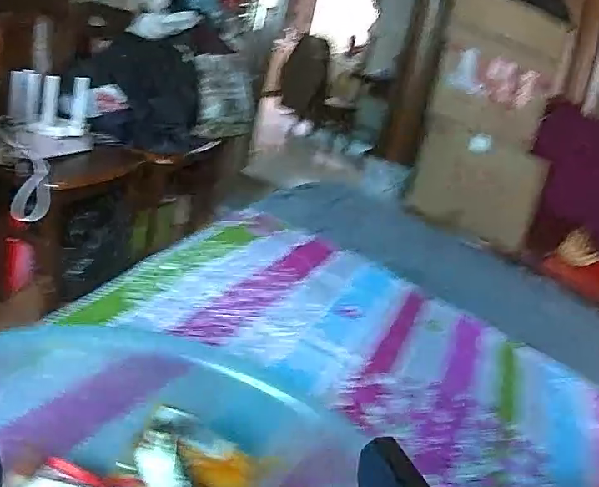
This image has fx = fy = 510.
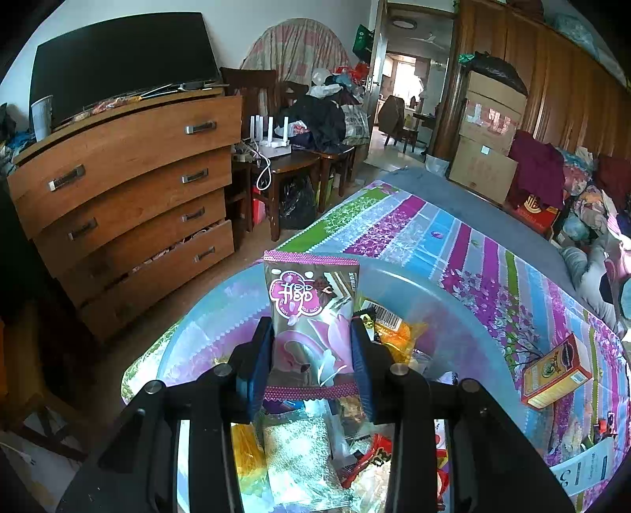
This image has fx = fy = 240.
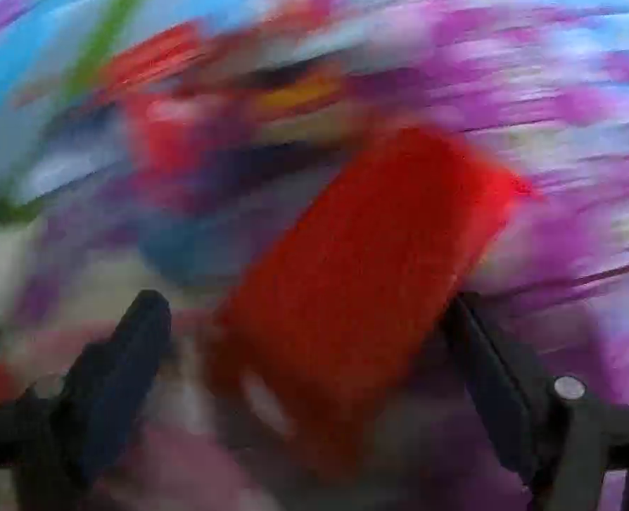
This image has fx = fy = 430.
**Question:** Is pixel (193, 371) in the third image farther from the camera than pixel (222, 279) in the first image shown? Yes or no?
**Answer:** No

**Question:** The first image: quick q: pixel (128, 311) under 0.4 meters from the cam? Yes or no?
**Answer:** No

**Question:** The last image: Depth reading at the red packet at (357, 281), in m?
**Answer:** Around 0.12 meters

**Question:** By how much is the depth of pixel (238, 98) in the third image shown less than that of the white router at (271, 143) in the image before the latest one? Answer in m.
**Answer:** 0.99 meters

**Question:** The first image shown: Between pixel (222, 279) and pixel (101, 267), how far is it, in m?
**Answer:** Around 0.78 meters

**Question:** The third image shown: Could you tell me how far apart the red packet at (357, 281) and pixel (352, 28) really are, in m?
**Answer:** Around 0.14 meters

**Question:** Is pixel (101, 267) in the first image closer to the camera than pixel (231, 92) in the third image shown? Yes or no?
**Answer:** No

